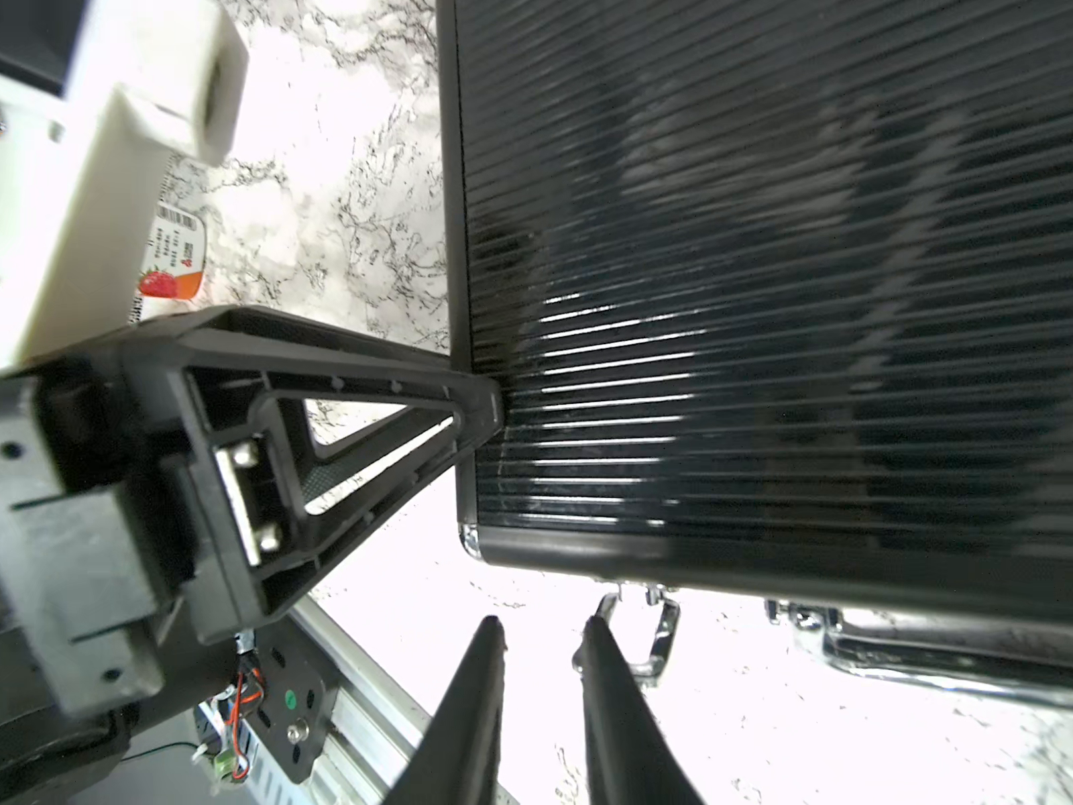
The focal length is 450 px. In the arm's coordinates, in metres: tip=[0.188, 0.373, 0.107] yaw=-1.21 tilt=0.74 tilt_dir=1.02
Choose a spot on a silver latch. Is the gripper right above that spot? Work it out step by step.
Silver latch: at (648, 628)
Spot straight below the gripper: (615, 599)
Error right in the picture ~ -0.008 m (measured parallel to the ground, though from here the point appears right of the landing spot)
Error up in the picture ~ -0.027 m
Picture right, in the arm's axes = (cos(yaw), sin(yaw)) = (cos(-1.21), sin(-1.21)) = (0.353, -0.936)
Picture up, in the arm's axes = (-sin(yaw), cos(yaw)) = (0.936, 0.353)
Move = error right * picture right + error up * picture up = -0.008 * (0.353, -0.936) + (-0.027) * (0.936, 0.353) = (-0.028, -0.002) m
Target = tip + move = (0.188, 0.373) + (-0.028, -0.002) = (0.160, 0.371) m
Distance to move = sqrt((-0.028)**2 + (-0.002)**2) = 0.028 m
Lined up (within 0.02 m)? 0.028 >= 0.02, so no
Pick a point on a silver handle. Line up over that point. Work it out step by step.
Silver handle: at (997, 663)
Spot straight below the gripper: (615, 599)
Error right in the picture ~ 0.093 m
Error up in the picture ~ -0.017 m
Picture right, in the arm's axes = (cos(yaw), sin(yaw)) = (cos(-1.21), sin(-1.21)) = (0.353, -0.936)
Picture up, in the arm's axes = (-sin(yaw), cos(yaw)) = (0.936, 0.353)
Move = error right * picture right + error up * picture up = 0.093 * (0.353, -0.936) + (-0.017) * (0.936, 0.353) = (0.017, -0.093) m
Target = tip + move = (0.188, 0.373) + (0.017, -0.093) = (0.205, 0.280) m
Distance to move = sqrt(0.017**2 + (-0.093)**2) = 0.095 m
Lined up to begin with (within 0.02 m)? 0.095 >= 0.02, so no
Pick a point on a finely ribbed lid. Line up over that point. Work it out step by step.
Finely ribbed lid: at (823, 279)
Spot straight below the gripper: (615, 599)
Error right in the picture ~ 0.054 m
Error up in the picture ~ 0.077 m
Picture right, in the arm's axes = (cos(yaw), sin(yaw)) = (cos(-1.21), sin(-1.21)) = (0.353, -0.936)
Picture up, in the arm's axes = (-sin(yaw), cos(yaw)) = (0.936, 0.353)
Move = error right * picture right + error up * picture up = 0.054 * (0.353, -0.936) + 0.077 * (0.936, 0.353) = (0.091, -0.023) m
Target = tip + move = (0.188, 0.373) + (0.091, -0.023) = (0.279, 0.350) m
Distance to move = sqrt(0.091**2 + (-0.023)**2) = 0.094 m
Lined up to begin with (within 0.02 m)? 0.094 >= 0.02, so no
